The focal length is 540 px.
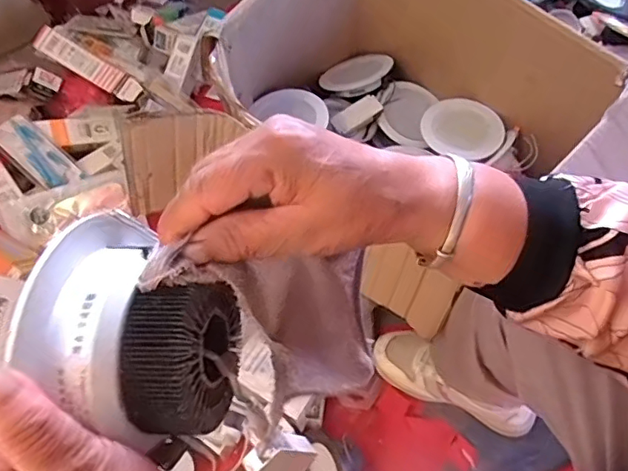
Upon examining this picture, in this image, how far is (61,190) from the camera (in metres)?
0.93

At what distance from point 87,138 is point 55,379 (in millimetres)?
880

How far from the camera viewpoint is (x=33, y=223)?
0.93 m

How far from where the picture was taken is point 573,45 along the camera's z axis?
668 millimetres

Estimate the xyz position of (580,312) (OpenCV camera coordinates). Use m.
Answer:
(0.150, 0.044, 0.297)

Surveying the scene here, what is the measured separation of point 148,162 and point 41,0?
837 mm

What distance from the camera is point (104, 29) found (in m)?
1.12

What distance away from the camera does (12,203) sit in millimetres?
933

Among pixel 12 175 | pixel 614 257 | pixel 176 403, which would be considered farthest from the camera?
pixel 12 175

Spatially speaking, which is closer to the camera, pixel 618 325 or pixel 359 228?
pixel 359 228

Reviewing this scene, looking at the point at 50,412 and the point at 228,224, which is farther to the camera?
the point at 228,224

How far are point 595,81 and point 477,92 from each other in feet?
0.70

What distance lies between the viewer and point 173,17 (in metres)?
1.17

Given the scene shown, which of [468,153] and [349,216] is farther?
[468,153]

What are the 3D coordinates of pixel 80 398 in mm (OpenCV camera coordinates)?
(-94, 66, 233)

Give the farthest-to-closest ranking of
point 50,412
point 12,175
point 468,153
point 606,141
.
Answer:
point 12,175 → point 468,153 → point 606,141 → point 50,412

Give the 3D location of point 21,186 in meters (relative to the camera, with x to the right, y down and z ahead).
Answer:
(-0.493, -0.086, 0.963)

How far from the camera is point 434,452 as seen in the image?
0.77 metres

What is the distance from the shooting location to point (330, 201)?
241mm

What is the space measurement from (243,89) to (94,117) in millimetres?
357

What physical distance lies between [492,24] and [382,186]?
617 mm

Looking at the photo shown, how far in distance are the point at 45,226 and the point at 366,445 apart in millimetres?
619

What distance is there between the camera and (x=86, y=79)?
3.423 feet
